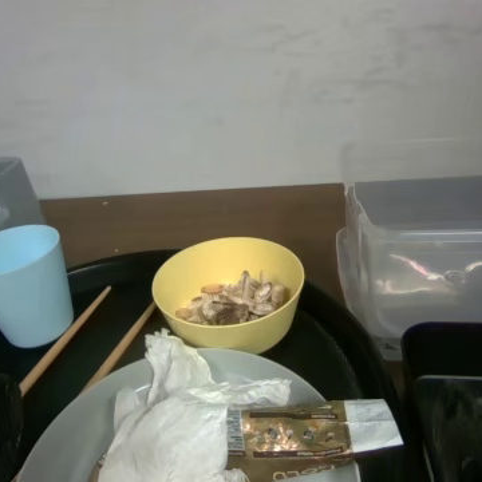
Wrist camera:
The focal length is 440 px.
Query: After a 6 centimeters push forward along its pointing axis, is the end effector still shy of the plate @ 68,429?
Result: yes
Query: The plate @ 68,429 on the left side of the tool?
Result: yes
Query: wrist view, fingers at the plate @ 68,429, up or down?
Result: down
